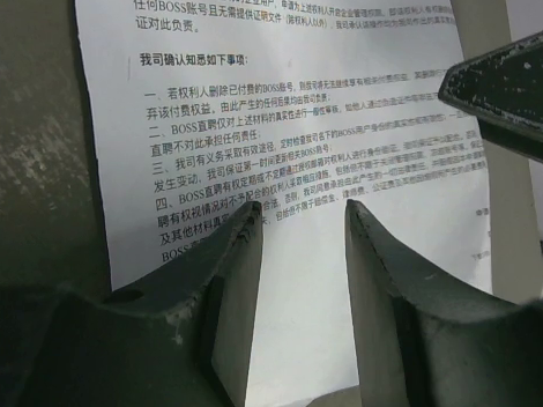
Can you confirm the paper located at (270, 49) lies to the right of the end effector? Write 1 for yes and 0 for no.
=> 0
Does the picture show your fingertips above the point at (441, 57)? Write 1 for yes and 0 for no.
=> 0
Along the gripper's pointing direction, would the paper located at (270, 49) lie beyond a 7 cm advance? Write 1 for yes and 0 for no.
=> 0
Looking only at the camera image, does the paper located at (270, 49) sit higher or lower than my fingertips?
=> higher
